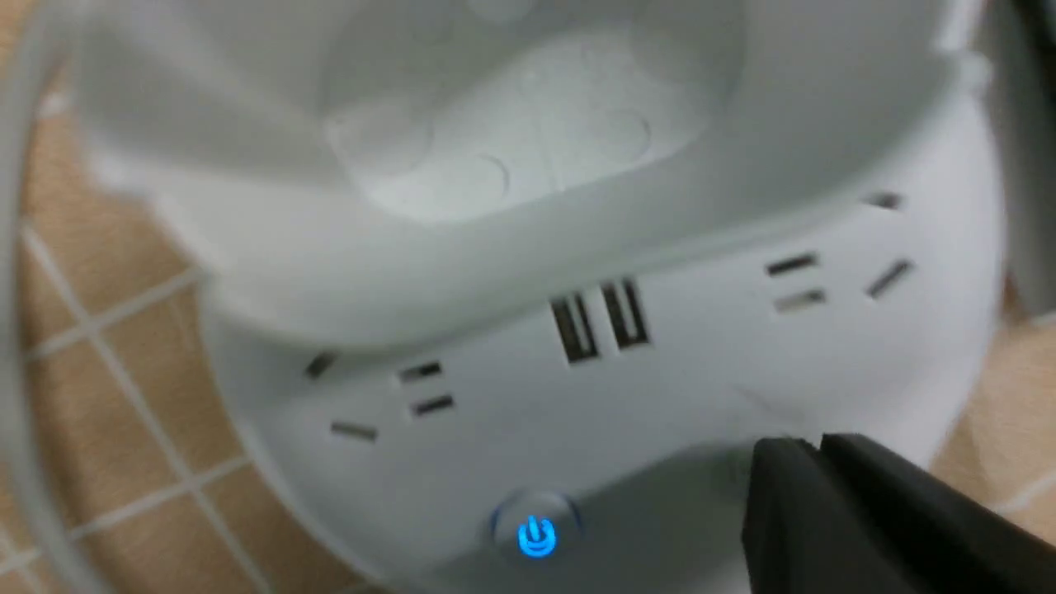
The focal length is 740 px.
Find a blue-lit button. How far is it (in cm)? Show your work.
Location: (537, 526)
Edges: (492, 527), (581, 527)
Span in pixels = 581 - 492 = 89 px
Actual span ≈ 1.6 cm
Distance = focal length · actual span / span in pixels = 740 · 1.6 / 89 = 13.3 cm
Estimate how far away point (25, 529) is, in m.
0.172
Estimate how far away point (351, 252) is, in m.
0.096
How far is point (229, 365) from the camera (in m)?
0.131
